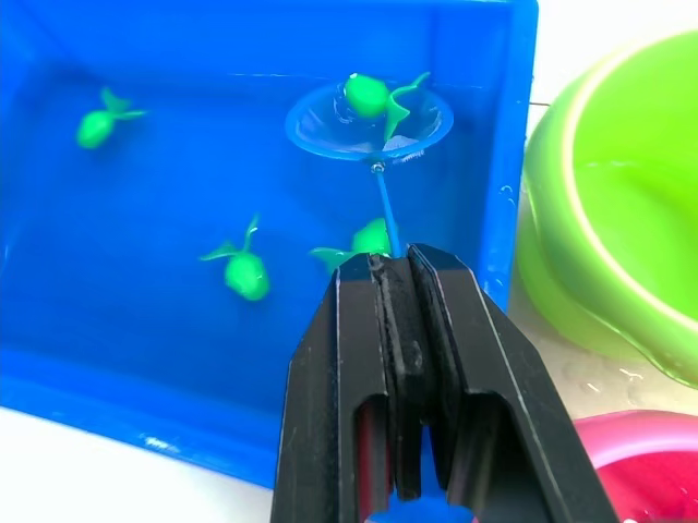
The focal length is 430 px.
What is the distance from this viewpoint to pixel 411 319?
0.226 ft

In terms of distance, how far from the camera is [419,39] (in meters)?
0.19

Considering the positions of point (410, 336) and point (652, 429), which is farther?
point (652, 429)

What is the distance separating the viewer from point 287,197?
20.5 centimetres

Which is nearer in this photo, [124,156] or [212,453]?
[212,453]

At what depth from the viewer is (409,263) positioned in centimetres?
8.3

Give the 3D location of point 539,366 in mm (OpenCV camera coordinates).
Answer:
(27, 16, 61)

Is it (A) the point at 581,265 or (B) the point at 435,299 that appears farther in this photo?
(A) the point at 581,265

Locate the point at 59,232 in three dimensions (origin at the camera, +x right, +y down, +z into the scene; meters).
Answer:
(-0.153, -0.013, 0.223)

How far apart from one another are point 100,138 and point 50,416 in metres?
0.17

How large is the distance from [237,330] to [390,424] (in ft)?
0.46

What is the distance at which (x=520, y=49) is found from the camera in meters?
0.15

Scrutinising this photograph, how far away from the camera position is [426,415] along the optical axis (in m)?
0.06

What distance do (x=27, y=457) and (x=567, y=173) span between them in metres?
0.26

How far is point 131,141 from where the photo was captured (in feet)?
0.78

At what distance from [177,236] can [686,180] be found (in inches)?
9.33

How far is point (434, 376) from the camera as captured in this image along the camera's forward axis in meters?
0.06
